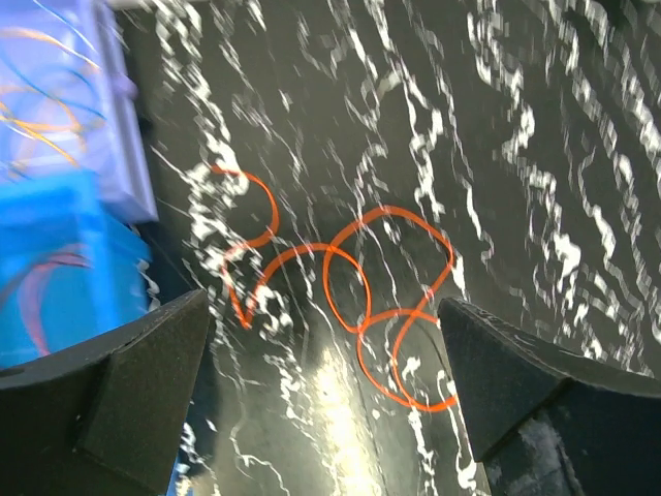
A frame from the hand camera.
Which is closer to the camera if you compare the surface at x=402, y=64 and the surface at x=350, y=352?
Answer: the surface at x=350, y=352
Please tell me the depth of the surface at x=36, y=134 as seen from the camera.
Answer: approximately 354 mm
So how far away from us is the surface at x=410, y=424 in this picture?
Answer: approximately 365 mm
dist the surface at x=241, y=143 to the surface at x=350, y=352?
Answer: approximately 224 mm
